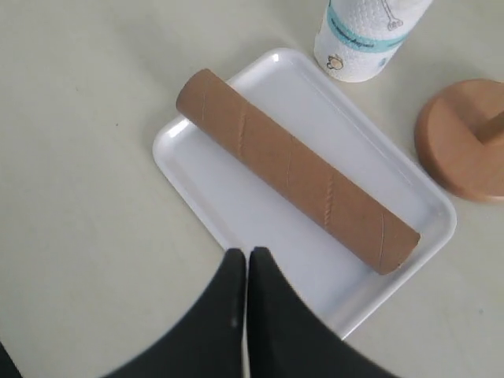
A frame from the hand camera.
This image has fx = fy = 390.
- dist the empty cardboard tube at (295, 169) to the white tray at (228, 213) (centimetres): 8.3
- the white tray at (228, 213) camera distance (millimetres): 379
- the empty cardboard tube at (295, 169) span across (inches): 1.9
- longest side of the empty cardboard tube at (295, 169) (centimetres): 24.4
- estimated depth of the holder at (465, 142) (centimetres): 38.2
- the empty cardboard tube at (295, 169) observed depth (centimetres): 34.1
